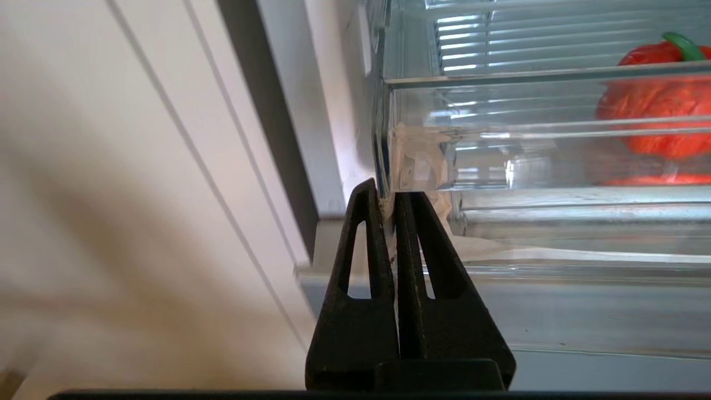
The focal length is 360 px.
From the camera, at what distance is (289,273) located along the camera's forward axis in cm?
42.7

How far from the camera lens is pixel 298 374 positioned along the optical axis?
68.3 centimetres

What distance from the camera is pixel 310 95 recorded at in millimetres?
244
